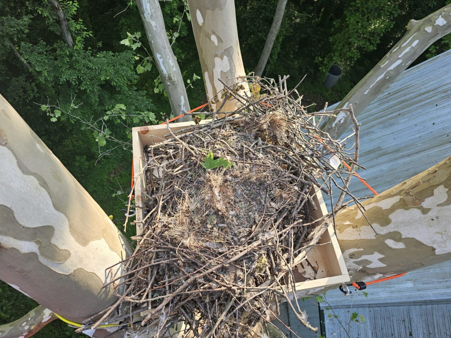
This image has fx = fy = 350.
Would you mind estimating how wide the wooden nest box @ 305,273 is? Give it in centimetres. 57.8
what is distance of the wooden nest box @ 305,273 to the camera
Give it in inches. 44.3
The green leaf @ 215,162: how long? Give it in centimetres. 10.0
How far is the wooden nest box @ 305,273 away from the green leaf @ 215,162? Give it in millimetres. 457
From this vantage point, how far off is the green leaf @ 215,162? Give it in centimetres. 106.5
